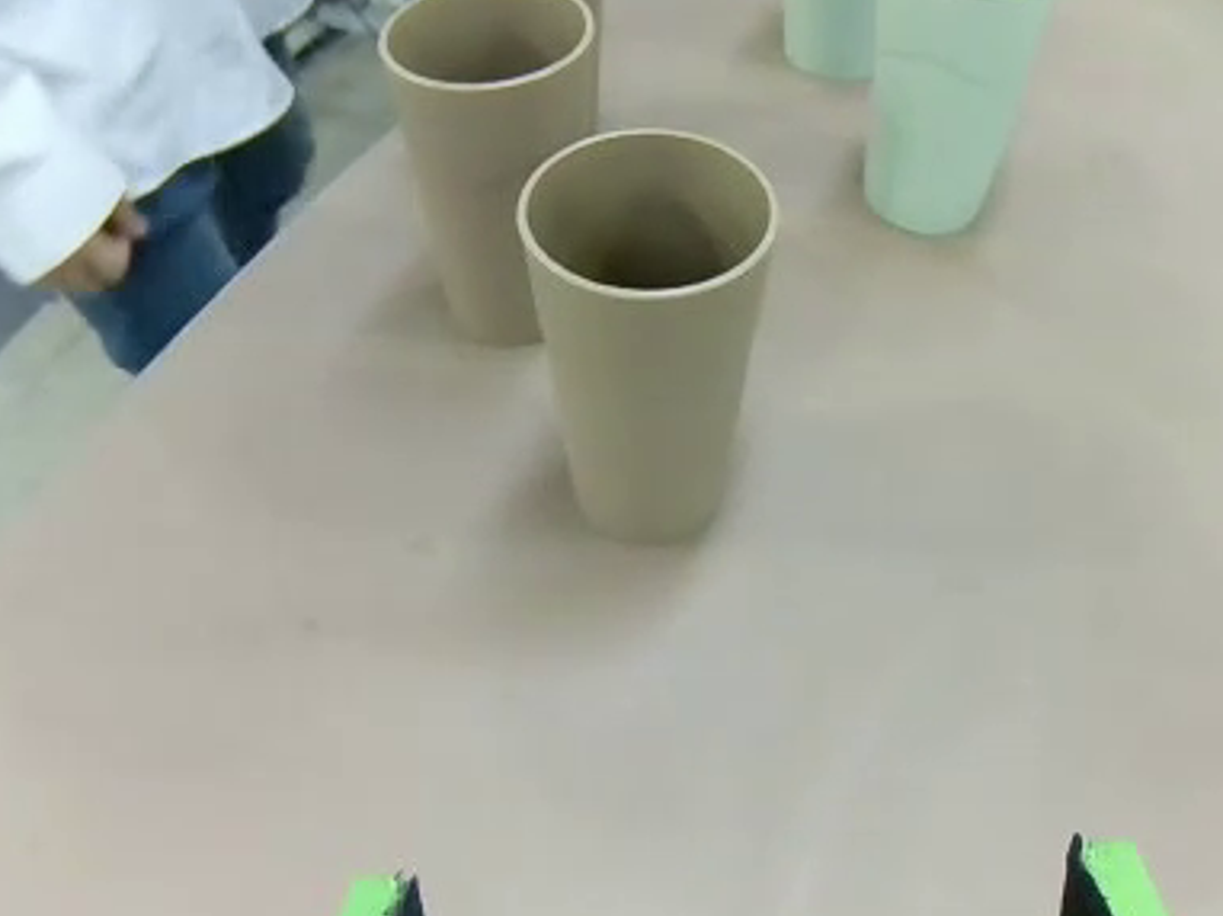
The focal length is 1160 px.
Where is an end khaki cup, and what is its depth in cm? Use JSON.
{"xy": [648, 225], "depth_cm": 43.6}
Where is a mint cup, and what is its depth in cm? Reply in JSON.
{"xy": [920, 168], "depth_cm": 57.0}
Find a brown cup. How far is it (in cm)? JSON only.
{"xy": [472, 104], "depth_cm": 42.7}
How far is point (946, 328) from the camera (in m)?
0.568
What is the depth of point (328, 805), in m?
0.435
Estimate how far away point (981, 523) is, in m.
0.504
